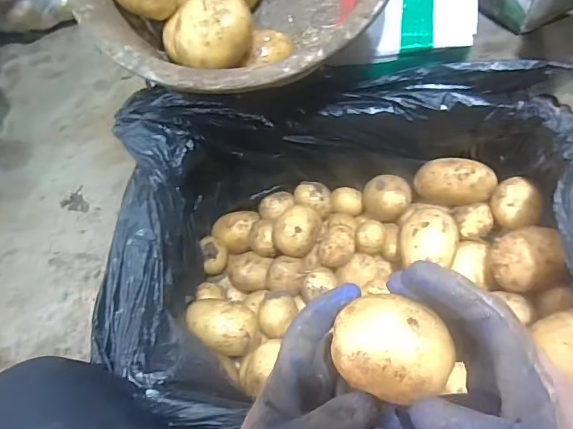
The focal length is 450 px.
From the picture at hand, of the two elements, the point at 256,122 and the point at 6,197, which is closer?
the point at 256,122

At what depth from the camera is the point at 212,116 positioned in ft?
1.747

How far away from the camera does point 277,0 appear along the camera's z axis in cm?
58.0

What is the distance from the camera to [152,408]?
38.3cm

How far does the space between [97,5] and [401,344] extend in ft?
1.542

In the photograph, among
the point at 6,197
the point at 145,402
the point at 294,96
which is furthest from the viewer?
the point at 6,197

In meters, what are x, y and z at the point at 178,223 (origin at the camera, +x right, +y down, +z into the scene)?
(-0.120, 0.010, 0.516)

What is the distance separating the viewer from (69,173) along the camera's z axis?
989 millimetres

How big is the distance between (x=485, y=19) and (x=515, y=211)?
0.781 meters

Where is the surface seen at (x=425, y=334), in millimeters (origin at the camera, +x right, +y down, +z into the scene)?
(74, 63, 233)

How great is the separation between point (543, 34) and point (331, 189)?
0.814m

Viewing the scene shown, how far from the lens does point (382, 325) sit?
0.782ft

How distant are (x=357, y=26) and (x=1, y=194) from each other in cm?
88.7

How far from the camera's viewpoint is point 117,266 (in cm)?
45.7

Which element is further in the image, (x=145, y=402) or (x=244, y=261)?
(x=244, y=261)

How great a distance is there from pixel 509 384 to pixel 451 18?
0.485 metres

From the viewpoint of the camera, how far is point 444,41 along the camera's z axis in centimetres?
54.5

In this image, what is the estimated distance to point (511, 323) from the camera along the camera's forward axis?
0.731 ft

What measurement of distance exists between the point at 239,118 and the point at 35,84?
2.866ft

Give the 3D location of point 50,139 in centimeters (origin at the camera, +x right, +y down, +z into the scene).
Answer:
(-52.8, -16.9, 105.0)

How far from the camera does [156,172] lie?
50.6cm

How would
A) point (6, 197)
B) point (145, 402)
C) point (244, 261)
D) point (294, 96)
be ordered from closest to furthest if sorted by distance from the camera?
point (145, 402)
point (294, 96)
point (244, 261)
point (6, 197)
